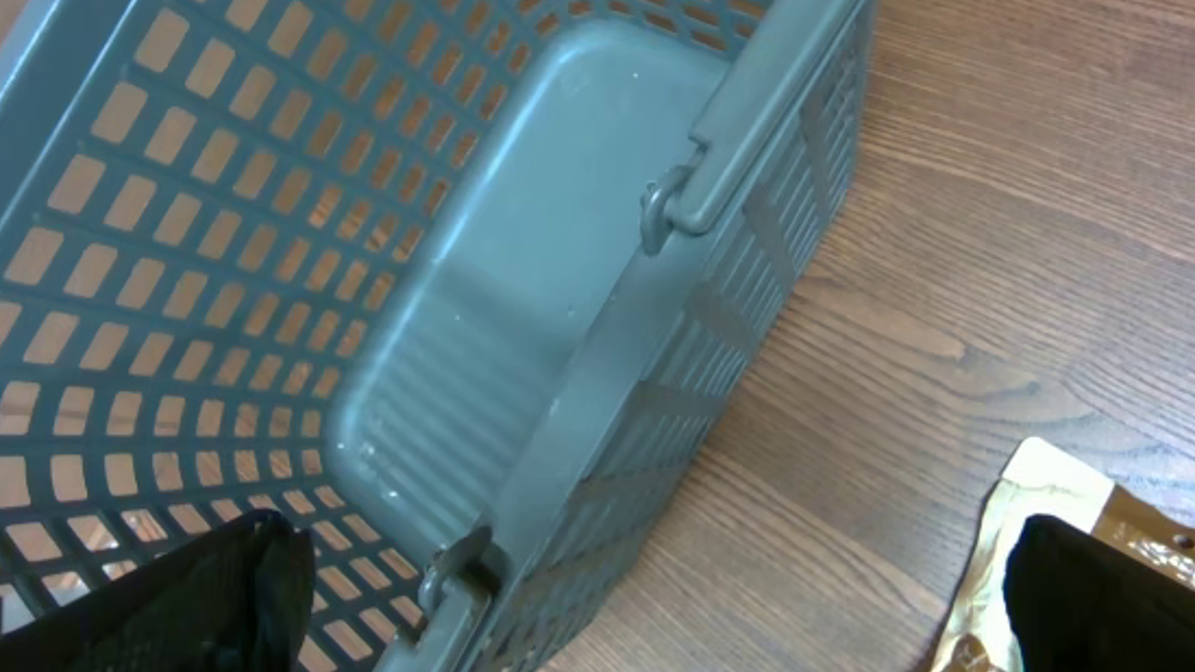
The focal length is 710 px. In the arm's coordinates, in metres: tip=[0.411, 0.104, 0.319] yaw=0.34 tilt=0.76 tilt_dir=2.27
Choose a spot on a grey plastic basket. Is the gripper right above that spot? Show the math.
Grey plastic basket: at (399, 181)
Going straight down, the gripper lands at: (819, 496)
Gap right in the picture ≈ -0.236 m
Gap up in the picture ≈ 0.186 m
Picture right, in the arm's axes = (cos(yaw), sin(yaw)) = (cos(0.34), sin(0.34)) = (0.943, 0.333)
Picture up, in the arm's axes = (-sin(yaw), cos(yaw)) = (-0.333, 0.943)
Move = gap right * picture right + gap up * picture up = -0.236 * (0.943, 0.333) + 0.186 * (-0.333, 0.943) = (-0.284, 0.097) m
Target = tip + move = (0.411, 0.104) + (-0.284, 0.097) = (0.127, 0.201) m
Length of the move = sqrt((-0.284)^2 + 0.097^2) = 0.300 m
Lined up (within 0.02 m)? 0.300 >= 0.02, so no
